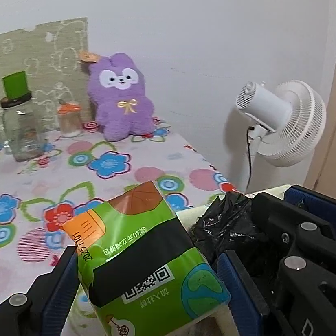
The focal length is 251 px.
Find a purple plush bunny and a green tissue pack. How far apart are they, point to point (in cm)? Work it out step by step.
Purple plush bunny: at (119, 97), depth ≈ 52.6 cm
Green tissue pack: at (146, 263), depth ≈ 10.3 cm
Offset in the image plane ≈ 23.7 cm
Depth offset = 52.6 - 10.3 = 42.3 cm
Straight-line distance = sqrt(offset in the image plane^2 + depth offset^2) = sqrt(23.7^2 + 42.3^2) = 48.5 cm
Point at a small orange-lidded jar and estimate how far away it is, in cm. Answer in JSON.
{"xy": [70, 119], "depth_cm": 54.8}
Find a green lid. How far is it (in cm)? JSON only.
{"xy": [15, 85], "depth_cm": 41.6}
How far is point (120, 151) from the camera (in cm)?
51.3
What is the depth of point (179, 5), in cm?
54.6
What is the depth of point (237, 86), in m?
0.762
